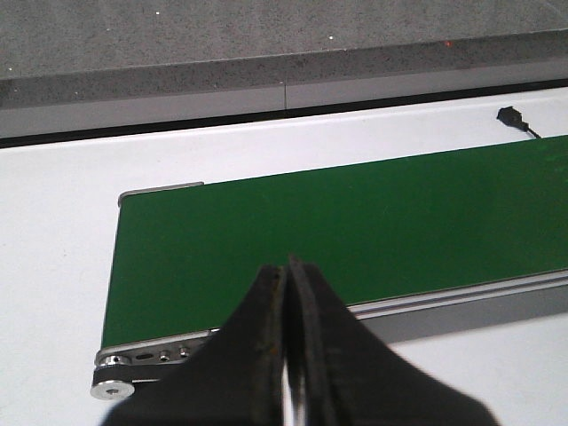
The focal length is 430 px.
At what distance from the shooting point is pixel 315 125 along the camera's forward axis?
0.593 meters

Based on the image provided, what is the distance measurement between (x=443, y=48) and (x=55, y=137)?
0.519 m

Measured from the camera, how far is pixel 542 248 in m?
0.352

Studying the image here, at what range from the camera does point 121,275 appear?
0.346 metres

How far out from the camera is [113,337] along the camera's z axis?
1.011ft

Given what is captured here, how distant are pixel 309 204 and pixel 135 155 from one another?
0.274 metres

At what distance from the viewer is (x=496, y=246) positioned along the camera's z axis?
0.355 metres

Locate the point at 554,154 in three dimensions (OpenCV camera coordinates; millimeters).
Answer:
(262, -38, 427)

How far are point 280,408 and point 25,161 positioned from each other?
587mm

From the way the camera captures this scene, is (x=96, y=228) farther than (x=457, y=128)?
No

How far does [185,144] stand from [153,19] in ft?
0.616

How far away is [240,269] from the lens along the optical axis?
347 mm

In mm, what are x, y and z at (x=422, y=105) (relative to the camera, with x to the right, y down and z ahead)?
(196, -125, 620)

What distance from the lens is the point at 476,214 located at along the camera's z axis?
0.379m

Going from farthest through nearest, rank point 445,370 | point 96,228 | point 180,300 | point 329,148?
point 329,148, point 96,228, point 445,370, point 180,300

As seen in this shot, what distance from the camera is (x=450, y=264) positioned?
0.344 metres

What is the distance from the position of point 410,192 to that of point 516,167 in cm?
10.9

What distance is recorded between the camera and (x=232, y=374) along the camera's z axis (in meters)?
0.068

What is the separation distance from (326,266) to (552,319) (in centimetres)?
21.2

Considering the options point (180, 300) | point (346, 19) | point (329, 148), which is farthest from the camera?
point (346, 19)

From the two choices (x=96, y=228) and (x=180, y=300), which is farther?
(x=96, y=228)

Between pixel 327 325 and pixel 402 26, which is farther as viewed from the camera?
pixel 402 26

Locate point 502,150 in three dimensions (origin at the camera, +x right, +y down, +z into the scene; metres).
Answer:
(0.216, -0.043, 0.436)
